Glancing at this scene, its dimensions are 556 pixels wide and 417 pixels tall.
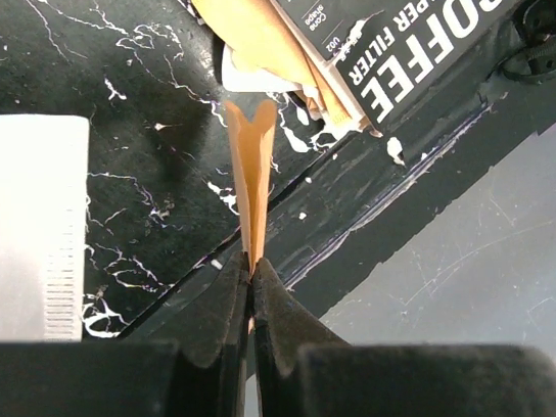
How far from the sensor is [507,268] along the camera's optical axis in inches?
18.48

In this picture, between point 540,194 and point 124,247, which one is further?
point 540,194

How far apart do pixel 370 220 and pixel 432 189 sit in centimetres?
6.2

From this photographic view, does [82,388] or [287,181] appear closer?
[82,388]

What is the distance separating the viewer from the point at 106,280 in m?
0.314

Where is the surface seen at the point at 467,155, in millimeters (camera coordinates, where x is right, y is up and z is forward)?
(160, 45, 382)

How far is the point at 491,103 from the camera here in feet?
1.208

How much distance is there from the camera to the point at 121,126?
27.3cm

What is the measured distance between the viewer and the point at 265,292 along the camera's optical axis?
0.336 feet

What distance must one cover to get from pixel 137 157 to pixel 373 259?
222mm

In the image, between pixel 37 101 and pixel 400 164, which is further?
pixel 400 164

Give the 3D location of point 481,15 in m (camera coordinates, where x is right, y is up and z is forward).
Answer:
(0.122, 0.116, 0.270)

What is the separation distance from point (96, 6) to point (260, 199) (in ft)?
0.594

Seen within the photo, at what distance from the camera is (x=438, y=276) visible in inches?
17.18

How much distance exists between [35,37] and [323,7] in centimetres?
15.9

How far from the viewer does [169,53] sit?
0.871ft

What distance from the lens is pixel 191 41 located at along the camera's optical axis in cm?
26.7

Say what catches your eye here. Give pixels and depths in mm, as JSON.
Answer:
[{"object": "box", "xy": [404, 19], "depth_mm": 253}, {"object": "filter", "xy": [250, 157], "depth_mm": 150}]
